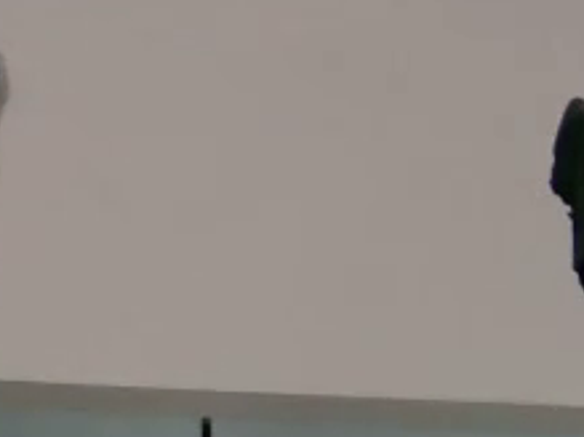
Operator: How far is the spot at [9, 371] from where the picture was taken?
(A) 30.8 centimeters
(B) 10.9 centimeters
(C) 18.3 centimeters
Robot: A
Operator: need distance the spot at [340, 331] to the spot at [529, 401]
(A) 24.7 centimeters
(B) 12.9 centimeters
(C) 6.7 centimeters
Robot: C
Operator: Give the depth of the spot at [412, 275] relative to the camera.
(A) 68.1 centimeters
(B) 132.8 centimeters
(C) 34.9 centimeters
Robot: C
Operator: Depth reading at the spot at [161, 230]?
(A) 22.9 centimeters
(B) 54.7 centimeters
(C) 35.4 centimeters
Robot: C
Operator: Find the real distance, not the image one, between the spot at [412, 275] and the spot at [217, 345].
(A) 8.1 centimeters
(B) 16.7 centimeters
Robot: A
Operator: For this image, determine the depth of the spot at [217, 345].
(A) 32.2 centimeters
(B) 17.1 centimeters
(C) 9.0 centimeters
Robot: A
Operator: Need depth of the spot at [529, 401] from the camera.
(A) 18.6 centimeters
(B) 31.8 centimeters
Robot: B
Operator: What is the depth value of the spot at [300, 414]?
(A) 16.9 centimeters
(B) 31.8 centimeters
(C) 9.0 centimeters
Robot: B
